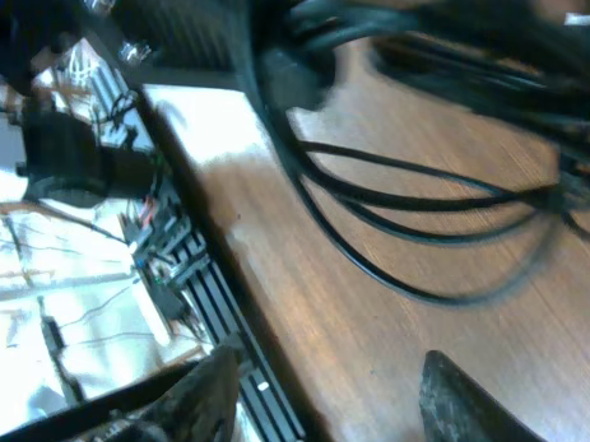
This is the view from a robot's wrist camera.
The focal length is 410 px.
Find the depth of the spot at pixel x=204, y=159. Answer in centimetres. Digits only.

50.5

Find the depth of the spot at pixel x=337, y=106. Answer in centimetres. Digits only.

40.0

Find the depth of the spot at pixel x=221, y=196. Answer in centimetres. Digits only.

49.1

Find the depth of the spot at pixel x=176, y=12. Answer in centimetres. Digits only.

10.7

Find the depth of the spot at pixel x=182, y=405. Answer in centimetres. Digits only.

6.7

